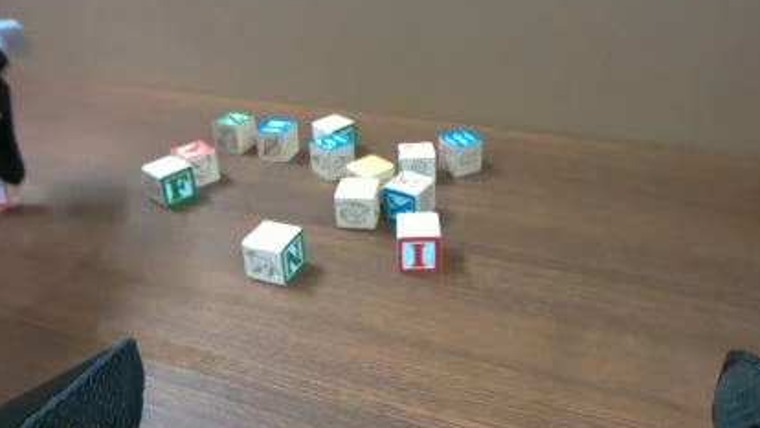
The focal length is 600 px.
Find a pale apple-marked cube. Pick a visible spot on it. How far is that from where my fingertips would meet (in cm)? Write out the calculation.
Where the fingertips would meet: at (428, 378), depth ≈ 9.5 cm
Pale apple-marked cube: at (358, 191), depth ≈ 45.5 cm
Ahead = object depth - fingertip depth = 45.5 - 9.5 = 36.0 cm
Right of the fingertips ≈ -5.4 cm
Down from the fingertips ≈ -1.0 cm
Straight-line distance = sqrt(ahead^2 + right^2 + down^2) = sqrt(36.0^2 + (-5.4)^2 + (-1.0)^2) = 36.4 cm
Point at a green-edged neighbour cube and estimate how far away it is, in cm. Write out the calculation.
Pixel: (171, 188)
Edges: (162, 158), (178, 207)
Span in the image = sqrt((178 - 162)^2 + (207 - 158)^2) = 52 px
Physical span ≈ 4.3 cm
Depth = focal length * physical span / span in the image = 600 * 4.3 / 52 = 49.6 cm
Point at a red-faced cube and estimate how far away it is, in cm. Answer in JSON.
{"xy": [201, 155], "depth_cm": 51.9}
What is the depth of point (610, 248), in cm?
43.8
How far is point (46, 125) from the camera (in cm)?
65.1
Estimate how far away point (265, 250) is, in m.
0.389
